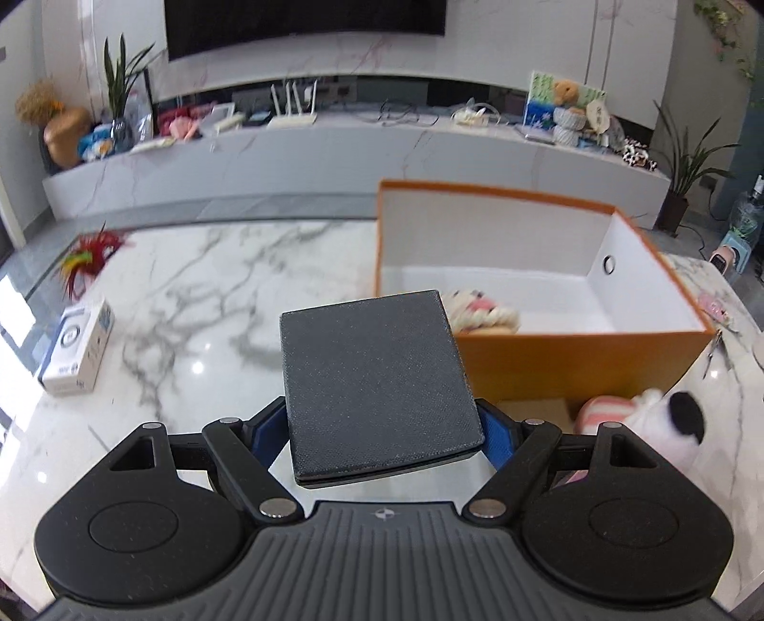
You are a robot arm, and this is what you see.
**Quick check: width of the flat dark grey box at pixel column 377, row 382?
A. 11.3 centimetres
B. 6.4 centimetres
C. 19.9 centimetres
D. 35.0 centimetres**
B.

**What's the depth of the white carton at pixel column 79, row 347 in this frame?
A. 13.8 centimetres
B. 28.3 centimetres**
B.

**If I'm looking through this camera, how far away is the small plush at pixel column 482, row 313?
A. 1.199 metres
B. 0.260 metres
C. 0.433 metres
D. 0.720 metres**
B.

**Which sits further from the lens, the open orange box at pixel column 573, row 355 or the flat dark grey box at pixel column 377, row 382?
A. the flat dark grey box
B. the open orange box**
B.

